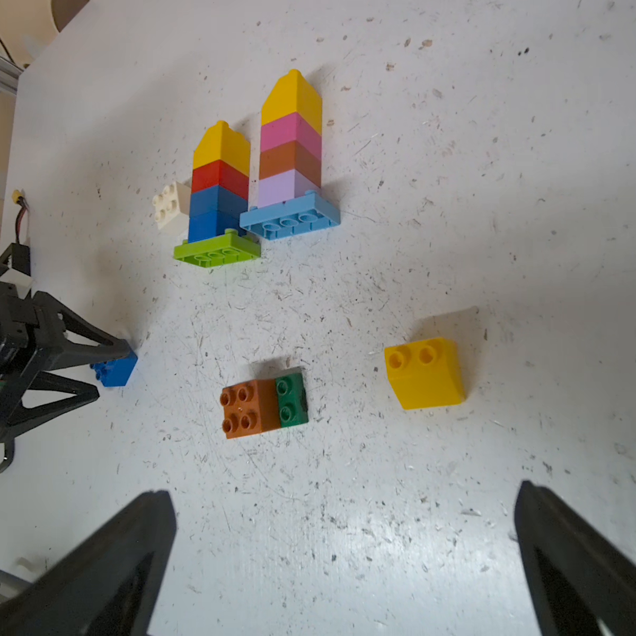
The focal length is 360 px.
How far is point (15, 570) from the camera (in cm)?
40.3
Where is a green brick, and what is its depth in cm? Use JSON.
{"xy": [292, 400], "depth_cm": 23.8}
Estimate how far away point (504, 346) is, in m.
0.188
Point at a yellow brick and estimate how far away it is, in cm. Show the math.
Location: (423, 365)
Edges: (418, 341), (429, 406)
Size in pixels = √((429 − 418)² + (406 − 341)²) = 66 px
Actual size ≈ 3.5 cm
Distance = focal length × actual size ÷ size in pixels = 360 × 3.5 ÷ 66 = 19.1 cm
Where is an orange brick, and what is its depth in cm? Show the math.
Location: (250, 407)
Edges: (224, 411), (277, 404)
Size in pixels = √((277 − 224)² + (411 − 404)²) = 53 px
Actual size ≈ 3.6 cm
Distance = focal length × actual size ÷ size in pixels = 360 × 3.6 ÷ 53 = 24.5 cm
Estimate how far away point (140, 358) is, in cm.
34.3
